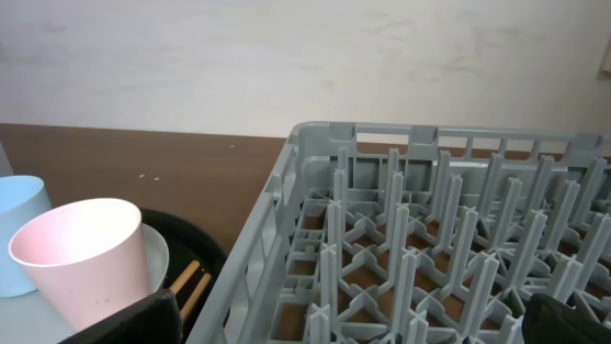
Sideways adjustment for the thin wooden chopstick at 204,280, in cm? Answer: That's 13.0 centimeters left.
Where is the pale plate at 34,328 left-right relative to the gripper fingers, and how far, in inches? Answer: 9.7 inches left, roughly.
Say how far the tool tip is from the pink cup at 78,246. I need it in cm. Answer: Around 28.0 centimeters, I'd say.
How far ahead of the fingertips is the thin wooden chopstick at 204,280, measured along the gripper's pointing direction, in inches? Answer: I'd say 7.1 inches.
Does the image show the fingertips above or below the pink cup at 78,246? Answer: The fingertips appear below the pink cup at 78,246 in the image.
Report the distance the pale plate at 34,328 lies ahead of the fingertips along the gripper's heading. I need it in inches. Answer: Estimated 5.2 inches.
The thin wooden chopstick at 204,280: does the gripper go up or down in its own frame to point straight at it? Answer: It's down in the gripper's frame.
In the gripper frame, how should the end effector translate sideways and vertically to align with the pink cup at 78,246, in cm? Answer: You'd move 21.2 centimeters left and 9.2 centimeters down.
